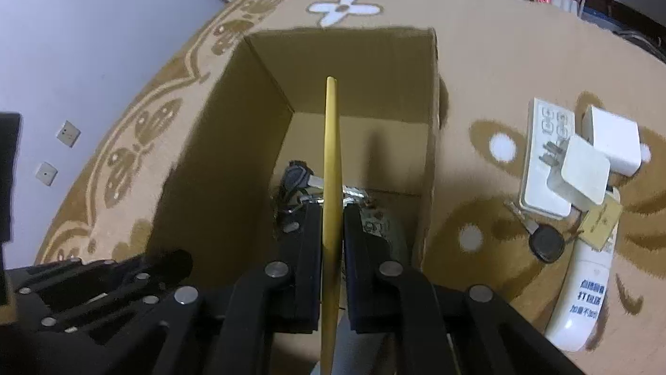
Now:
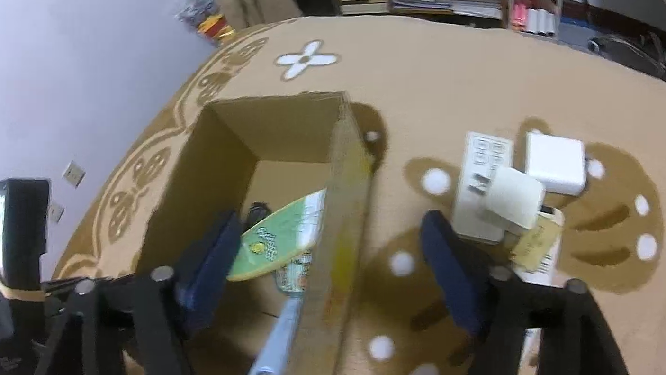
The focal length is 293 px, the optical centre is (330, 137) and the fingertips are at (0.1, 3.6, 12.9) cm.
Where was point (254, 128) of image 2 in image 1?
[299, 71]
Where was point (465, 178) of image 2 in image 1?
[536, 146]
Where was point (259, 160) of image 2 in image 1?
[295, 113]
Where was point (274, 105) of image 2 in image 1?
[338, 40]
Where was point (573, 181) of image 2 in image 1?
[632, 161]
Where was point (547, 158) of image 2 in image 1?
[609, 135]
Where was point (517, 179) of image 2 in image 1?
[589, 152]
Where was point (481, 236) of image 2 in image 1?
[549, 210]
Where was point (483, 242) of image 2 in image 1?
[548, 216]
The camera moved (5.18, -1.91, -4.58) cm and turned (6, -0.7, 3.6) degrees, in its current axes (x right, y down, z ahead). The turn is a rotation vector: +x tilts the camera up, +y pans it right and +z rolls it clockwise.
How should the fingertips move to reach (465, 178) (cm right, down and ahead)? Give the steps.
Same point in image 1: (536, 146)
Lens distortion: too large to triangulate
Depth by eye ~ 24.2 cm
Right of the camera ~ 12.2 cm
Down from the camera ~ 3.7 cm
From the fingertips = (right, down, depth) - fingertips = (12.2, 3.7, 24.2) - (0.1, 3.6, 12.9) = (12.1, 0.1, 11.3) cm
Between the fingers? no
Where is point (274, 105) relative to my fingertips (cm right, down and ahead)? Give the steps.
Same point in image 1: (338, 40)
Lens distortion: small
Without the rotation = (338, 40) rotated by (-6, 0.7, -3.6) degrees = (336, 73)
Shift in x = 336 - 274 = 62 px
Pixels from centre = 336 - 330 = 6 px
Depth = (focal length * move right - pixels from centre * move ahead) / shift = (293 * 5.18 - 6 * (-4.58)) / 62 = (1517.74 - (-27.48)) / 62 = 1545.22 / 62 = 24.9 cm
Right of the camera = (x - centre x) * depth / focal length = (274 - 330) * 24.9 / 293 = -4.8 cm
Down from the camera = (y - centre y) * depth / focal length = (105 - 137) * 24.9 / 293 = -2.7 cm
From the fingertips = (right, down, depth) - fingertips = (-4.8, -2.7, 24.9) - (0.1, 3.6, 12.9) = (-4.9, -6.3, 12.0) cm
Between the fingers? no
